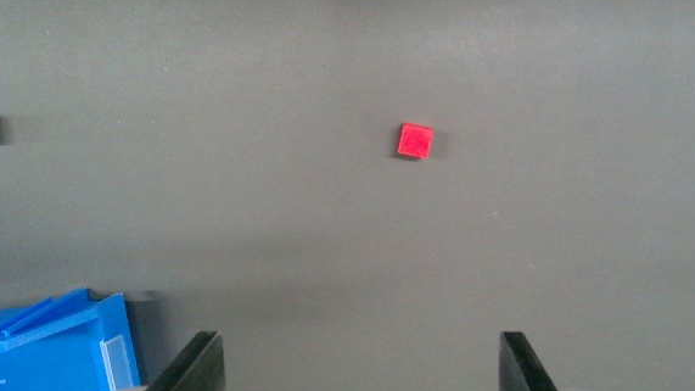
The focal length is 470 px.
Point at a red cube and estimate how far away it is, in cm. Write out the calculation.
Position in the image: (416, 139)
Opposite edges: (400, 137), (430, 144)
Apparent size = sqrt((430 - 400)**2 + (144 - 137)**2) = 31 px
Actual size ~ 3.7 cm
Depth = focal length * actual size / apparent size = 470 * 3.7 / 31 = 56.1 cm
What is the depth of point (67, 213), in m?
0.617
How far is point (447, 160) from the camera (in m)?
0.601
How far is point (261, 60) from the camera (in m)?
0.581
